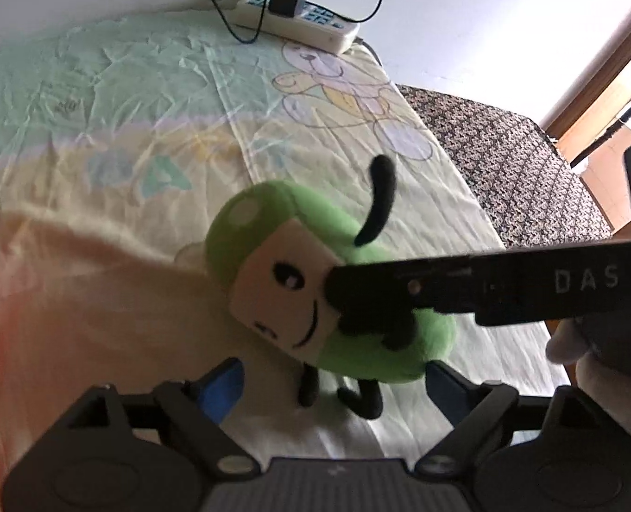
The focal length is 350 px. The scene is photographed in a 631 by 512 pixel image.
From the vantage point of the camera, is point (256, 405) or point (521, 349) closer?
point (256, 405)

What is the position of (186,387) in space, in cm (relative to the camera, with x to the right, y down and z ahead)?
(-4.2, 4.1, 9.9)

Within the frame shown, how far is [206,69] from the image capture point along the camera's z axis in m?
0.309

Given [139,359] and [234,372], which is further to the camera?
[139,359]

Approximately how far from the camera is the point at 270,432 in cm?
15.8

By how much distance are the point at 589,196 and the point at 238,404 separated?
105.4 cm

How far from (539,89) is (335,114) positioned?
87.0 cm

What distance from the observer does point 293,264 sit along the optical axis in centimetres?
14.0

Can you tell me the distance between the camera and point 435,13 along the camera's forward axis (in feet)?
1.703

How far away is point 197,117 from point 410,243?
0.672ft

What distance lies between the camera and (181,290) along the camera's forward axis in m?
0.186

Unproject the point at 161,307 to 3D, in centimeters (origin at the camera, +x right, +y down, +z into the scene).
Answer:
(-8.6, 2.7, 17.7)

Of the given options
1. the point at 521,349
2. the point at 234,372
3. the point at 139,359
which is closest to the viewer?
the point at 234,372

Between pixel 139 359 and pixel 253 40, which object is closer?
pixel 139 359

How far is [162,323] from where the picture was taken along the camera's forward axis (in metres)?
0.173

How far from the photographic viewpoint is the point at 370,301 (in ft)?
0.417

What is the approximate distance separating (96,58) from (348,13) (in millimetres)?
411

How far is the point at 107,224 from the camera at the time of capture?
193mm

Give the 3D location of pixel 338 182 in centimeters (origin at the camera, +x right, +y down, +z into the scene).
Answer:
(1.8, -5.8, 26.6)

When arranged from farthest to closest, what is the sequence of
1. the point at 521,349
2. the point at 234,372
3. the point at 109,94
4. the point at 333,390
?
the point at 109,94 → the point at 521,349 → the point at 333,390 → the point at 234,372

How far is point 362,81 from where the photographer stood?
372 mm

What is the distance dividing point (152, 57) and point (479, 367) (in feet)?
1.406

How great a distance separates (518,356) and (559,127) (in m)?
1.122
